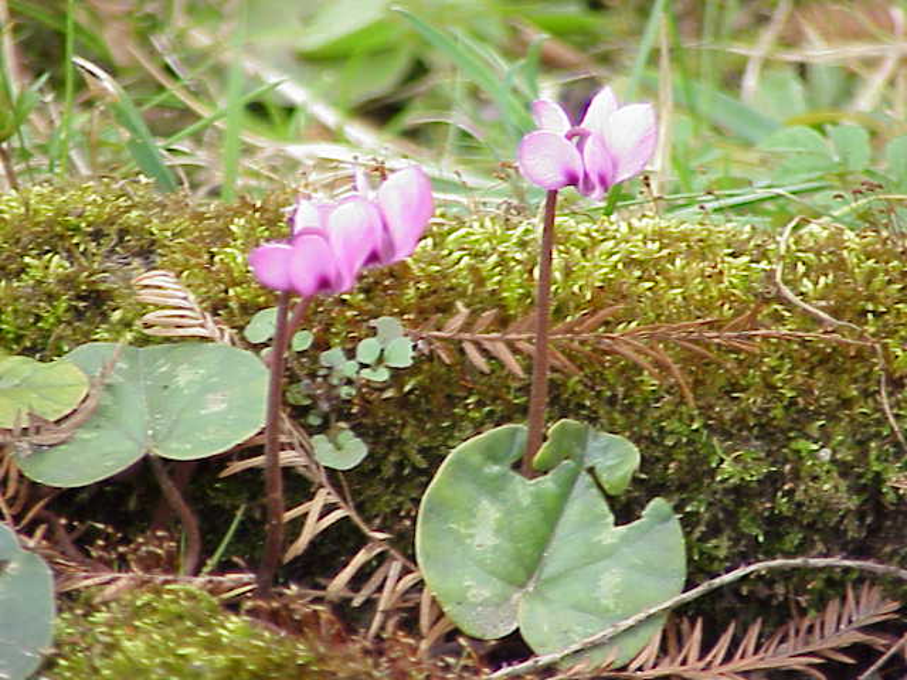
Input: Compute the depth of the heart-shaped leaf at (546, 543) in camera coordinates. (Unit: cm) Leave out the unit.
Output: 28.8
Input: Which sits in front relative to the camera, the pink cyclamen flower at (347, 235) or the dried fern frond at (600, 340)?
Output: pink cyclamen flower
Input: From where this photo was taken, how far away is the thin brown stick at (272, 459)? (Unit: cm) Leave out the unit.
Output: 28.1
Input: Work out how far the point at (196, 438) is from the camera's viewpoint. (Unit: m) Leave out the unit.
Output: 0.290
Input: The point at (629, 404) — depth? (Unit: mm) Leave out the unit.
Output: 313
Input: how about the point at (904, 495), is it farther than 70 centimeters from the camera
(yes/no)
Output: no
